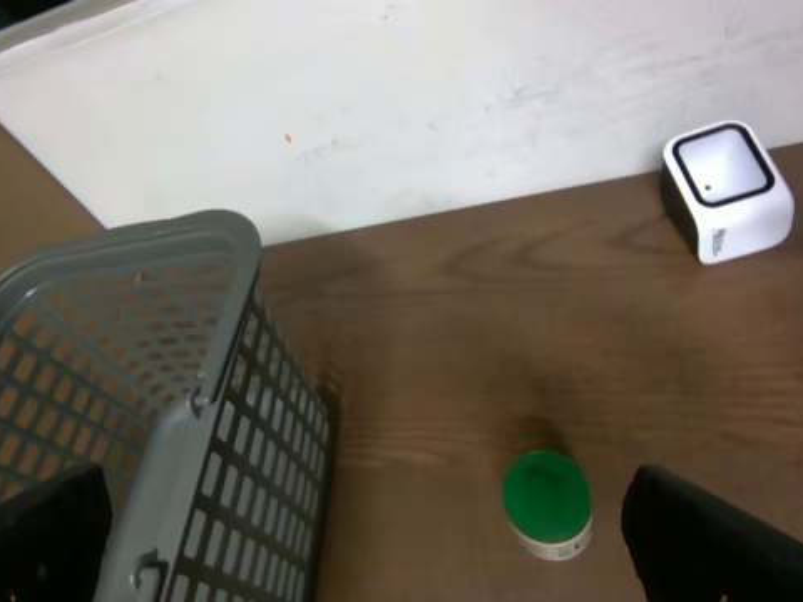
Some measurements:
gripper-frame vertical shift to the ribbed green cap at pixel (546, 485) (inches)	down: 9
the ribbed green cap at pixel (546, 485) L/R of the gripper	right
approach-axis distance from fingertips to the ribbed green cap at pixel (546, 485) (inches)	9
